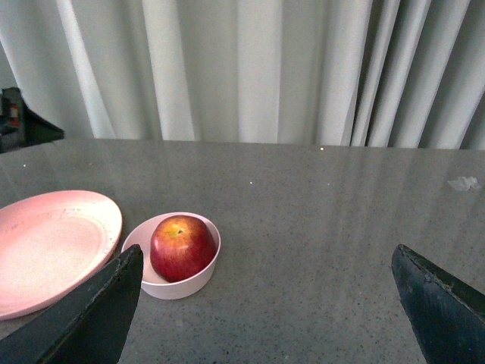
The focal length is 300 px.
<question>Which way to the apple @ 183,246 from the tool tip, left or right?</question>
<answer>Left</answer>
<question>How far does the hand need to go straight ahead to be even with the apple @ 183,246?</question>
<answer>184 millimeters</answer>
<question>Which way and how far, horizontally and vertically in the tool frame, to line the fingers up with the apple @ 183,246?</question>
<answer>Left 76 millimeters; down 160 millimeters</answer>
